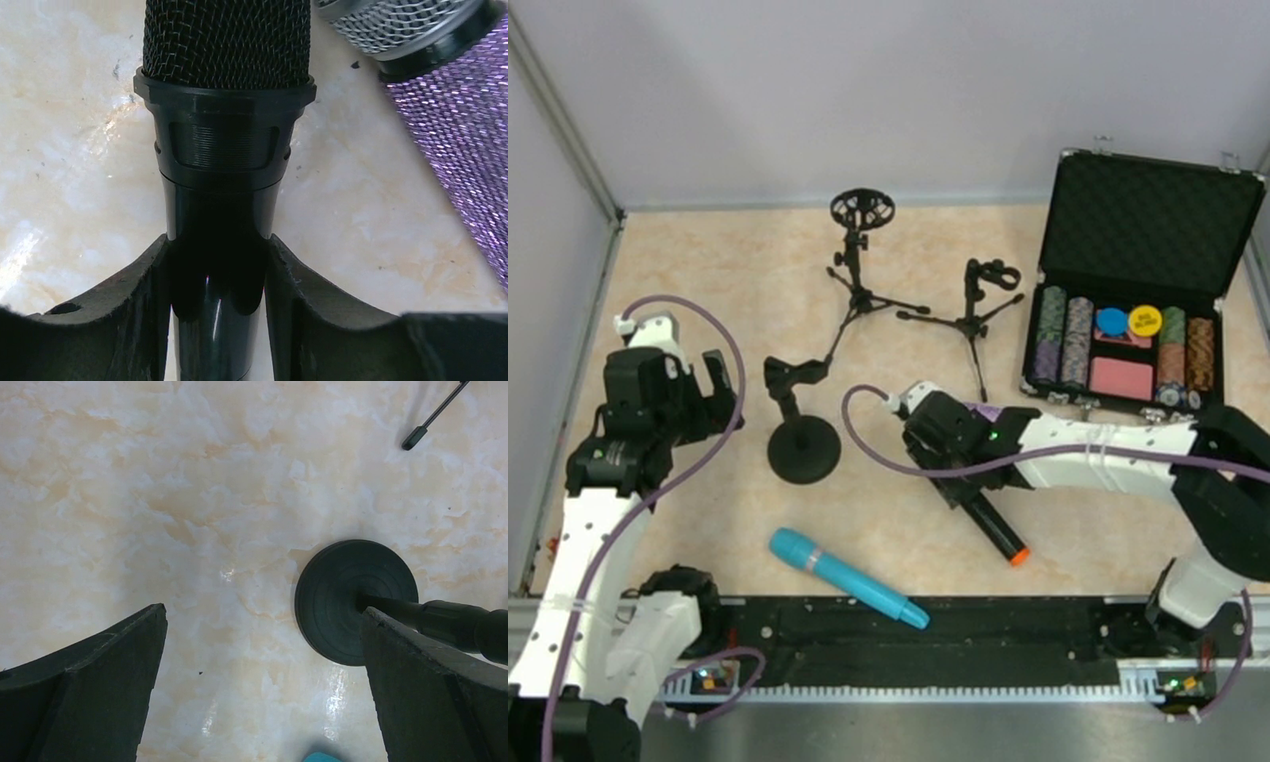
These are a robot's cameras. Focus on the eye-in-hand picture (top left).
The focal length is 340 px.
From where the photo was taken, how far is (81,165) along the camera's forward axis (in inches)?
5.69

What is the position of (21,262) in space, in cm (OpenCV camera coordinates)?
(-11.3, 3.5, 15.8)

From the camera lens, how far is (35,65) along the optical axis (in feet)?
0.417

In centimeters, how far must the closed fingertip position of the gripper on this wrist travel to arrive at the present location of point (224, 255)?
4.1

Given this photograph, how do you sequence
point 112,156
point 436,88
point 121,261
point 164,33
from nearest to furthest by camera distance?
point 164,33
point 436,88
point 112,156
point 121,261

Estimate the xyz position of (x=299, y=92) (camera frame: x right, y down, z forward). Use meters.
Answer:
(0.011, -0.025, 0.087)

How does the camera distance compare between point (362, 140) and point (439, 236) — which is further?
point (439, 236)

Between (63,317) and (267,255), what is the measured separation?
7.2 cm

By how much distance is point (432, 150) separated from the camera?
5.23 inches

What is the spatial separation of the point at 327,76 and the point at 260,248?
0.078 meters

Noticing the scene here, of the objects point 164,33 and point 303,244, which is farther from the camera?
point 303,244

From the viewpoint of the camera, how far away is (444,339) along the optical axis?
0.109 feet

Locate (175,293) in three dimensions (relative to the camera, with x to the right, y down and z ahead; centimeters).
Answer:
(-2.8, 3.7, 12.1)

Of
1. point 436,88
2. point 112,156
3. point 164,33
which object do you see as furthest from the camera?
point 112,156

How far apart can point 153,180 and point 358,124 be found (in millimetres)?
94

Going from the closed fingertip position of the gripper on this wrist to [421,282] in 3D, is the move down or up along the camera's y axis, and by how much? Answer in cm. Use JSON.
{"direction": "down", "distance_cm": 2.9}

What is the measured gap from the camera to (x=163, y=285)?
0.102m

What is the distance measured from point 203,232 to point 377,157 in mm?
97

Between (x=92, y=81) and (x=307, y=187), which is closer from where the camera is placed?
(x=92, y=81)

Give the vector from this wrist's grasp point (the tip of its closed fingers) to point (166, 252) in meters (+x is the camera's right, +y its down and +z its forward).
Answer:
(-0.015, 0.000, -0.032)

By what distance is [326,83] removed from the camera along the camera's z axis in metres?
0.146

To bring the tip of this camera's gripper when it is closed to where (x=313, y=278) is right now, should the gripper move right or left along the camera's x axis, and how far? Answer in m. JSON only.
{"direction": "right", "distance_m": 0.031}

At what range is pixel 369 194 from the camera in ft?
0.553

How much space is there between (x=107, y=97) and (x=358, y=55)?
0.340 ft

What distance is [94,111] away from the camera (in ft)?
0.448

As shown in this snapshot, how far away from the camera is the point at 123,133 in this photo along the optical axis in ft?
0.465

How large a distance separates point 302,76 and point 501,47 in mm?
63
